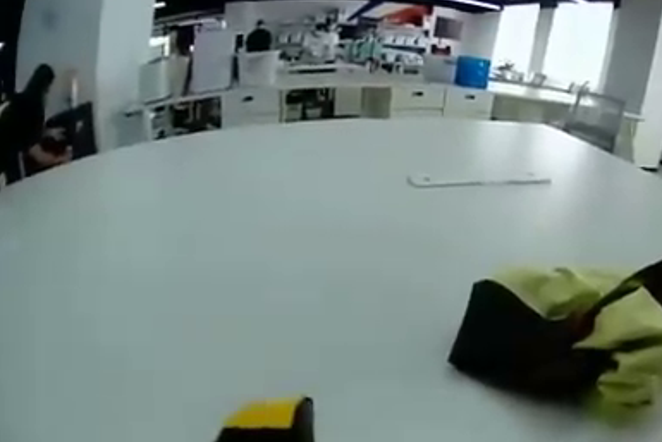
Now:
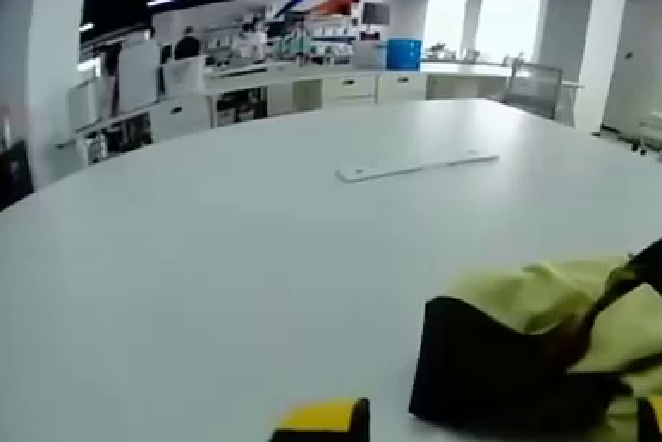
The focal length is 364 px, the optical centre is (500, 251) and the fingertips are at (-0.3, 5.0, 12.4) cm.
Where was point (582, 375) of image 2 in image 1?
[582, 350]
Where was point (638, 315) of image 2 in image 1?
[633, 309]
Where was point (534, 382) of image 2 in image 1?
[548, 353]
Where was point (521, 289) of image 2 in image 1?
[549, 284]
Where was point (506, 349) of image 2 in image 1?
[530, 326]
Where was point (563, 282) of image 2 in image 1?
[582, 282]
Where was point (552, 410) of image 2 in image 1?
[561, 376]
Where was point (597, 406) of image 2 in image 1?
[593, 376]
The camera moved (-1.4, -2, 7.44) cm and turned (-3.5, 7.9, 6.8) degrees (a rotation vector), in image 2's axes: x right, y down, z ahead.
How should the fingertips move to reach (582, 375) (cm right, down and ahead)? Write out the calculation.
Same point in image 1: (582, 350)
Lens distortion: small
Corrected for the turn = (582, 350) rotated by (3.5, -7.9, -6.8) degrees = (539, 317)
Disparity in y = 317 - 375 = -58 px
Pixels from centre = 317 - 251 = 66 px
Depth = (focal length × move down - pixels from centre × move ahead) / disparity = (364 × (-2) - 66 × 7.44) / (-58) = (-728 - 491.04) / (-58) = -1219.04 / (-58) = 21.0 cm
Right of the camera ≈ 5.0 cm
Down from the camera ≈ 7.6 cm
Offset = (right, down, depth) - fingertips = (5.0, 7.6, 21.0) - (-0.3, 5.0, 12.4) = (5.3, 2.6, 8.6) cm
Between the fingers? no
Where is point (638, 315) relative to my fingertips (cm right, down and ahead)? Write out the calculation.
Same point in image 1: (633, 309)
Lens distortion: small
Corrected for the turn = (633, 309) rotated by (3.5, -7.9, -6.8) degrees = (582, 272)
Disparity in x = 582 - 638 = -56 px
Pixels from centre = 582 - 500 = 82 px
Depth = (focal length × move right - pixels from centre × move ahead) / disparity = (364 × (-1.4) - 82 × 7.44) / (-56) = (-509.6 - 610.08) / (-56) = -1119.68 / (-56) = 20.0 cm
Right of the camera ≈ 8.1 cm
Down from the camera ≈ 3.8 cm
Offset = (right, down, depth) - fingertips = (8.1, 3.8, 20.0) - (-0.3, 5.0, 12.4) = (8.4, -1.2, 7.6) cm
Between the fingers? no
